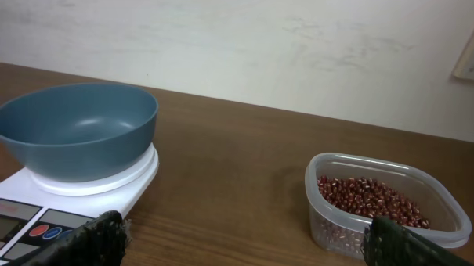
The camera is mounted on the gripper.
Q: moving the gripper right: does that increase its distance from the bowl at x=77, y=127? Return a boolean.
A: true
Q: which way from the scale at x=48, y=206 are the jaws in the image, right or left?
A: right
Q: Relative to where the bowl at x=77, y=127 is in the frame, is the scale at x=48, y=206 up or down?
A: down
